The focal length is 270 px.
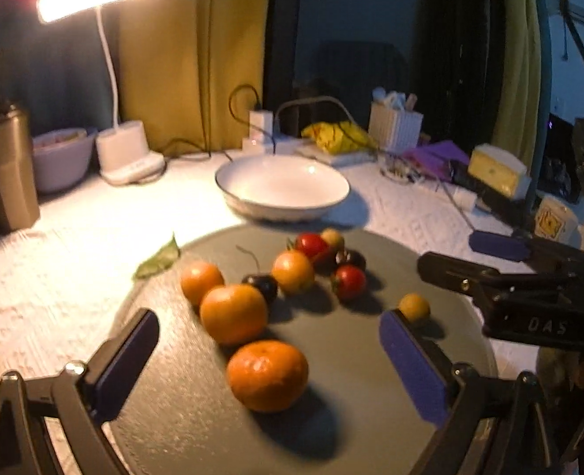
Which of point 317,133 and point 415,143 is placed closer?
point 317,133

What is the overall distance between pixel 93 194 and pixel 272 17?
0.493 metres

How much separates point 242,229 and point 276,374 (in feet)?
0.621

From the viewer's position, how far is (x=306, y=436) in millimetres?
124

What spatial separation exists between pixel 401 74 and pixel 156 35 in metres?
0.792

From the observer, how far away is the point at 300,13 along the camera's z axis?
457mm

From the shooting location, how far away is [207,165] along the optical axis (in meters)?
0.441

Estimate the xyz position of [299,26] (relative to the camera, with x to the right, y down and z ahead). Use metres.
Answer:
(0.030, -0.480, 0.479)

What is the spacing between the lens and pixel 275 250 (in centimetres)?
26.3

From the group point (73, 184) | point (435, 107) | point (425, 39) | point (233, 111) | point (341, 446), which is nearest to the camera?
point (341, 446)

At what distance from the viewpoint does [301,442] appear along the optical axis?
0.121 metres

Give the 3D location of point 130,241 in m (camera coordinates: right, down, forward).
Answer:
(-0.168, 0.004, 0.245)

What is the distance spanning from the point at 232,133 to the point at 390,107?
1.148 ft

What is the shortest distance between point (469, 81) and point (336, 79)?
64.2 centimetres

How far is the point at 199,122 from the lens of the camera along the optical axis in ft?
1.494

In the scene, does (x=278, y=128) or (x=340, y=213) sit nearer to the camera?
(x=340, y=213)

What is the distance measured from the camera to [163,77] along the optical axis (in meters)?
0.361

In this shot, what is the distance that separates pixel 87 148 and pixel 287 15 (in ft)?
1.589

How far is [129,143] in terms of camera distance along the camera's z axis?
0.365 metres

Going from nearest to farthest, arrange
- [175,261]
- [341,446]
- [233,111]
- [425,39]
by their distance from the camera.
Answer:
[341,446], [175,261], [233,111], [425,39]

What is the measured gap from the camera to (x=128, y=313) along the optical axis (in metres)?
0.173

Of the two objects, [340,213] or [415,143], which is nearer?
[340,213]

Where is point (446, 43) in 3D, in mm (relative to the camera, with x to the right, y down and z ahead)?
(657, -782, 757)
